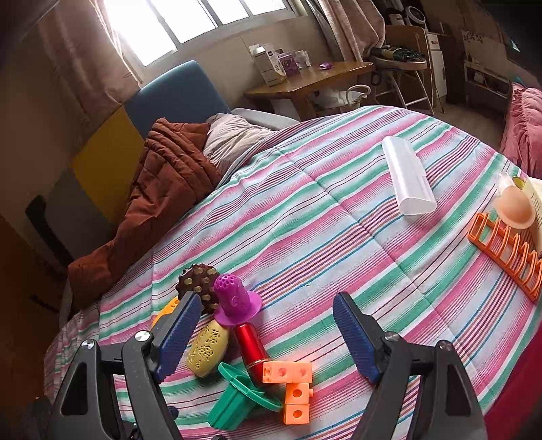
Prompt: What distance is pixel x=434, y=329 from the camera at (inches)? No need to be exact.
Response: Measured from the camera, pixel x=434, y=329 is 5 inches away.

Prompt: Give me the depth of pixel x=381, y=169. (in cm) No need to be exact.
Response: Pixel x=381, y=169 has a depth from the camera of 26 centimeters.

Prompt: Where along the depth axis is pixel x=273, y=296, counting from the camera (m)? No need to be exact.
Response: The distance between the lens and pixel x=273, y=296 is 0.22 meters.

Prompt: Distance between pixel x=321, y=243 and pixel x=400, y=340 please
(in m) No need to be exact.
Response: Measured point to point, pixel x=321, y=243 and pixel x=400, y=340 are 0.18 meters apart.

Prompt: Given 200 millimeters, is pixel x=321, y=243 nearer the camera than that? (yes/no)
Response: no

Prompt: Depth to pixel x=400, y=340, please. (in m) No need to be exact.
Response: The distance between the lens and pixel x=400, y=340 is 0.07 meters.

